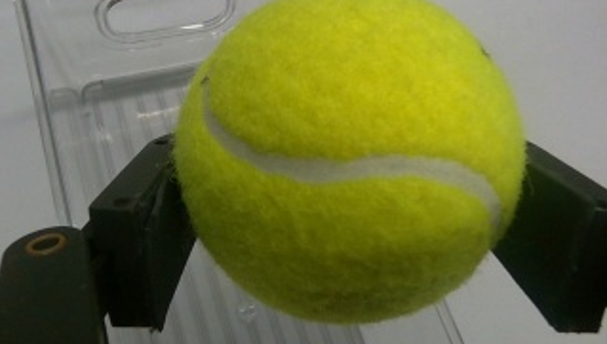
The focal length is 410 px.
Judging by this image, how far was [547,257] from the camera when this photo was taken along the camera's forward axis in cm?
8.2

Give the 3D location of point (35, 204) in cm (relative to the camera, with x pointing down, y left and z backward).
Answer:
(1.5, 12.1, -18.3)

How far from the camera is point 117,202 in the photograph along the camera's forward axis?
0.071 meters

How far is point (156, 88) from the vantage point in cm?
20.6

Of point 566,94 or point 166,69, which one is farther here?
point 566,94

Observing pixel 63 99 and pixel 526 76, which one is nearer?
pixel 63 99

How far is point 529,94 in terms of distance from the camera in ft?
0.882

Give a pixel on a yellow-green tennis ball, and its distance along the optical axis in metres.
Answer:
(347, 152), 0.047 metres

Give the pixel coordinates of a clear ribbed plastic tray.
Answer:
[80, 46]

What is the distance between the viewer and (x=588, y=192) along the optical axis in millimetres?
74

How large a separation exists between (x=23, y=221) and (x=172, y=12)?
0.126 meters

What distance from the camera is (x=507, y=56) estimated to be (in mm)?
274

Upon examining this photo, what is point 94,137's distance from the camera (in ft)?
0.627

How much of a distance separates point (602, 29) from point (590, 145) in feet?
0.337

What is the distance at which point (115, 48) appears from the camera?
183mm

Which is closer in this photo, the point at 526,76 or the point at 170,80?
the point at 170,80

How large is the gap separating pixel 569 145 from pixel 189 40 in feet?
0.787

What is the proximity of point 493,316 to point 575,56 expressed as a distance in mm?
196

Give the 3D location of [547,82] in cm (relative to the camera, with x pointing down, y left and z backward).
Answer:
(-6.0, -16.2, -27.5)
